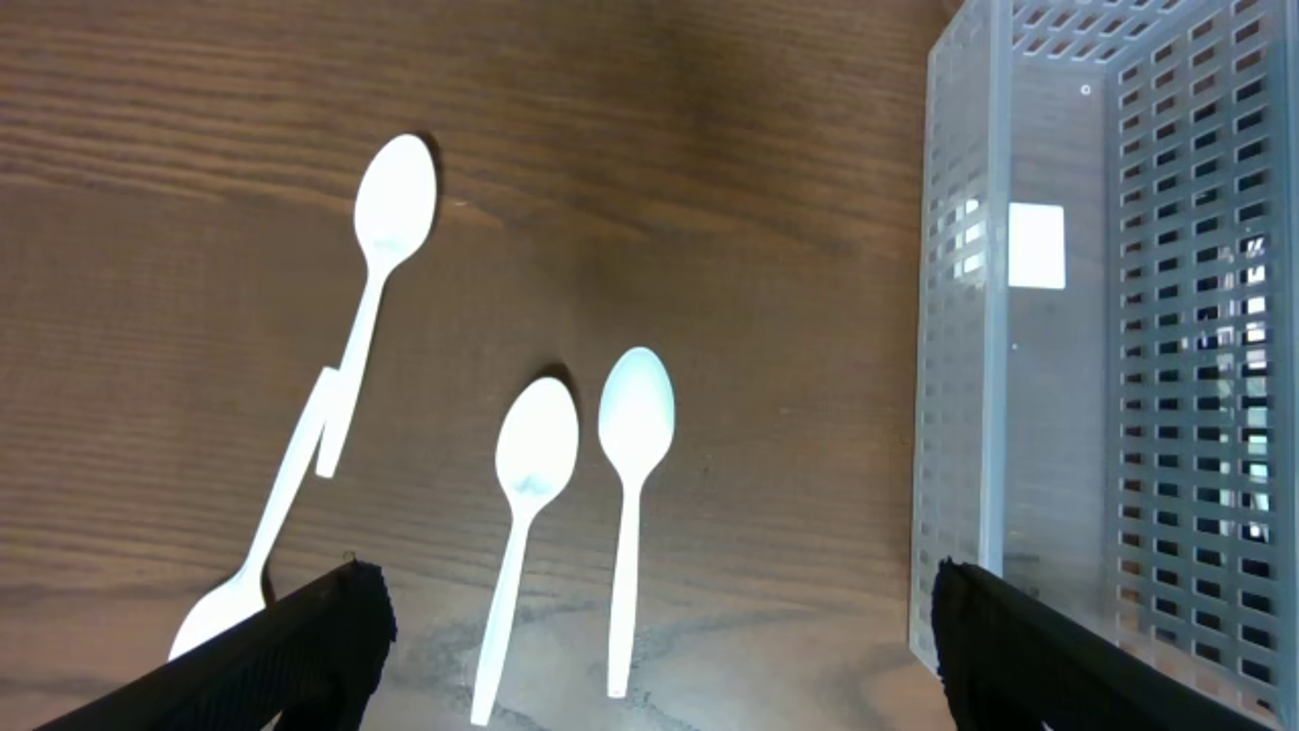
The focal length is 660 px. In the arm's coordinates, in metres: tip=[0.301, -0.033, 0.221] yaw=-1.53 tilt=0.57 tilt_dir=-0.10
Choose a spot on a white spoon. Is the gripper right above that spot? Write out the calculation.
White spoon: pixel (398, 183)
Spot straight below the gripper: (610, 483)
Gap right in the picture ≈ -0.106 m
Gap up in the picture ≈ 0.144 m
Picture right, in the arm's axes = (cos(yaw), sin(yaw)) = (cos(-1.53), sin(-1.53)) = (0.041, -0.999)
Picture up, in the arm's axes = (-sin(yaw), cos(yaw)) = (0.999, 0.041)
Move = gap right × picture right + gap up × picture up = -0.106 × (0.041, -0.999) + 0.144 × (0.999, 0.041) = (0.140, 0.112) m
New position = tip + move = (0.301, -0.033) + (0.140, 0.112) = (0.441, 0.079) m
Distance to move = √(0.140² + 0.112²) = 0.179 m
Lined up (within 0.02 m)? 0.179 ≥ 0.02, so no
